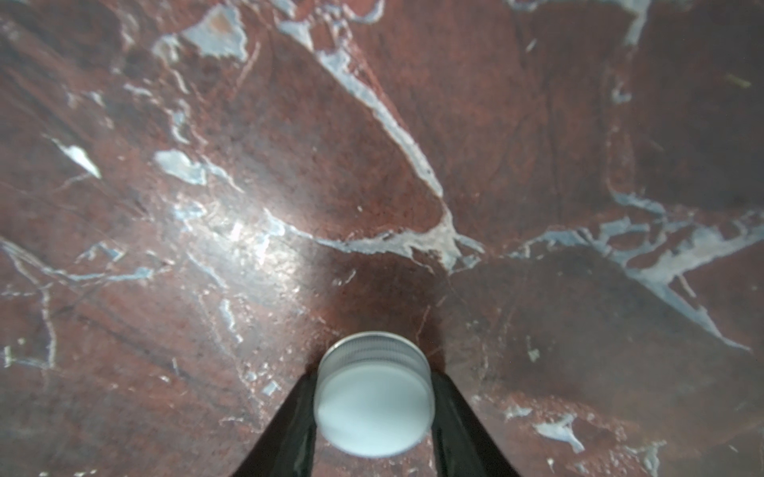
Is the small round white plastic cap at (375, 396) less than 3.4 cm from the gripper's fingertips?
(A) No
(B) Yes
B
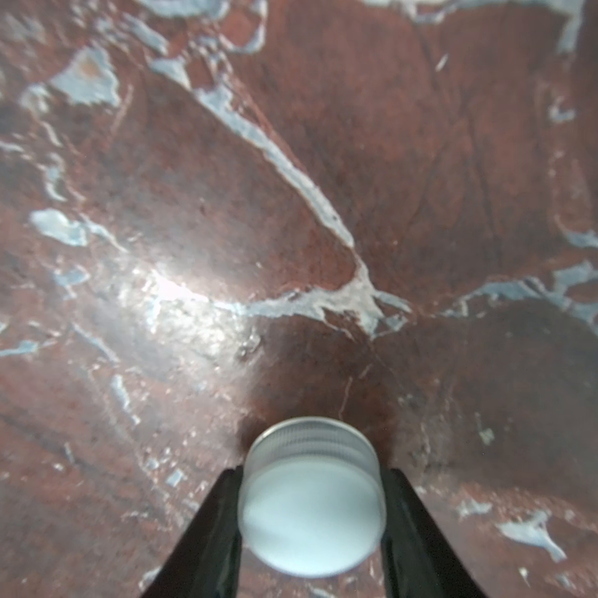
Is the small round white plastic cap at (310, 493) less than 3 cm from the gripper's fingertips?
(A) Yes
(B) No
A
